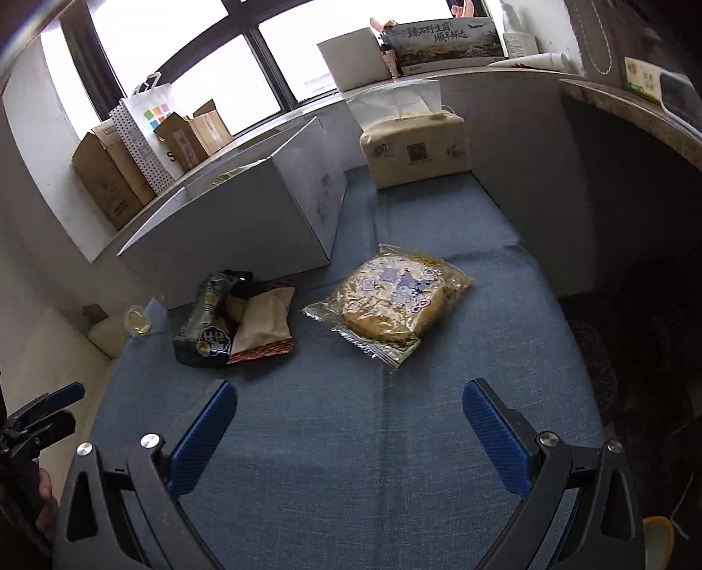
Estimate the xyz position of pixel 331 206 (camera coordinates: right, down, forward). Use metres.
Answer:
(-0.023, -0.093, 0.313)

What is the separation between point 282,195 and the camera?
0.717 ft

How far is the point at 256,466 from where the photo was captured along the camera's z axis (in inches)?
5.66

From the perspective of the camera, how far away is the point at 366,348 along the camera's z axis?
16.0cm

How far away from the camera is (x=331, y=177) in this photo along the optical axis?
0.340 m

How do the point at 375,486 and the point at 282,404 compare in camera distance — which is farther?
the point at 282,404

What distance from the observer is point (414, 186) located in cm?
33.1

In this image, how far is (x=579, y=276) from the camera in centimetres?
56.3

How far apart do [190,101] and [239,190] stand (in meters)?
1.052

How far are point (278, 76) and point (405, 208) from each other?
0.863 metres

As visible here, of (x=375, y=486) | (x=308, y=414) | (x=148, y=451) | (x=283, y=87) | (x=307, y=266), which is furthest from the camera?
(x=283, y=87)

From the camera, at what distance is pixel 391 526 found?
96 mm

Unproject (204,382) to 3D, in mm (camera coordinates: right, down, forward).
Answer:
(-137, 89, 217)

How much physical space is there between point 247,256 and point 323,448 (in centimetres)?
20.1

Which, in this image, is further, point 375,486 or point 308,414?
point 308,414

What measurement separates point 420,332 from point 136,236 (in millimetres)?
414

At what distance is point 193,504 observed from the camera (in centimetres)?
12.8

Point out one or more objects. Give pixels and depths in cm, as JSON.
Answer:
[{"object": "noodle pack", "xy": [390, 307], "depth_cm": 17.8}, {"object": "box", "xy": [245, 223], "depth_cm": 23.9}, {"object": "black bag", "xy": [214, 320], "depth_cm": 22.3}, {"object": "tissue pack", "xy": [414, 149], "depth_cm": 30.5}]
